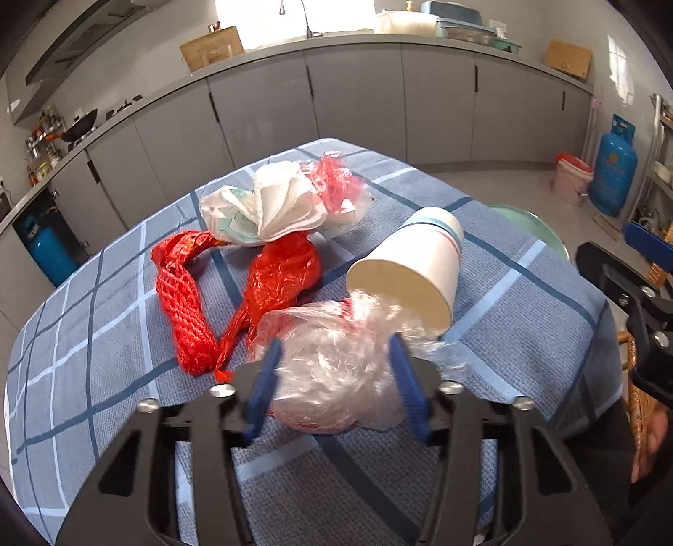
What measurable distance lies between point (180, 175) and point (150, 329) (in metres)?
1.19

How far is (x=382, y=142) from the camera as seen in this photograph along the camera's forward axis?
1.13 meters

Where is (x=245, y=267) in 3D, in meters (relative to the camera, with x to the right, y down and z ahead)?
(-0.087, -0.008, 0.246)

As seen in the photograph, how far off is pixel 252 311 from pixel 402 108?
3.994ft

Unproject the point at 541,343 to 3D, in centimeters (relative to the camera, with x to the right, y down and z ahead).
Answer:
(15.4, 5.0, 14.1)

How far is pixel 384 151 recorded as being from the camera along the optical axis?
45.88 inches

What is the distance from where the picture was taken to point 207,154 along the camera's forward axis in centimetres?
103.2

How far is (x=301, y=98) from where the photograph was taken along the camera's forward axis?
927mm

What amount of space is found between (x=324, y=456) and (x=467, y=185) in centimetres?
142.0

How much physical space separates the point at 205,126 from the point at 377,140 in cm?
81.4

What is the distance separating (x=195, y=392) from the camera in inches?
6.27

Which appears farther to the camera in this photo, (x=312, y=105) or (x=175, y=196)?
(x=175, y=196)

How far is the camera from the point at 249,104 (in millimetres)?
905

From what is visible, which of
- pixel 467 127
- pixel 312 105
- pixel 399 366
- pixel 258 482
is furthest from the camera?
pixel 467 127

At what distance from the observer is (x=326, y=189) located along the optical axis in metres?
0.19

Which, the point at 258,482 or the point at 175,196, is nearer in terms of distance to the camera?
the point at 258,482

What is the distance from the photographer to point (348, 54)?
0.79m

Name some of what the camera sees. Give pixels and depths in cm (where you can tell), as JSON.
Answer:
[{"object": "white wad", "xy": [278, 202], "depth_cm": 17.1}, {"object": "white paper cup", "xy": [412, 265], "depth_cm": 13.6}, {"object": "red plastic bag", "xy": [282, 273], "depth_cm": 18.9}, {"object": "blue checked tablecloth", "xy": [505, 303], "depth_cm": 17.3}, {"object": "crumpled clear plastic bag", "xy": [337, 370]}, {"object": "red mesh net", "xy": [181, 303]}]
